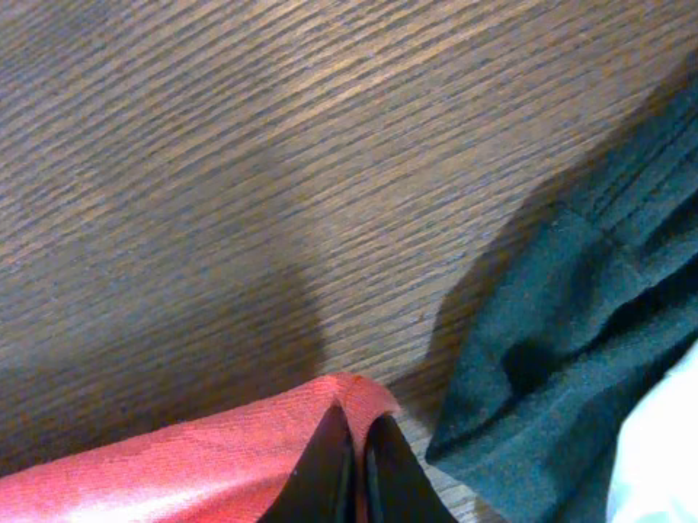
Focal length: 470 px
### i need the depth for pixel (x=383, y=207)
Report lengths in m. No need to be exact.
0.11 m.

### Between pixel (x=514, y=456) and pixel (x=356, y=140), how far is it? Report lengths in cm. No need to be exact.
8 cm.

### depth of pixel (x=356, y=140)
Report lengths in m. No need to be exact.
0.11 m.

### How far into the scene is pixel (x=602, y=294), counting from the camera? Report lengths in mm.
103 mm.

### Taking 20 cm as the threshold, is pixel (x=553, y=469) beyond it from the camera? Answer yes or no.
No.

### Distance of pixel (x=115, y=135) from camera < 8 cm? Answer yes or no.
No.

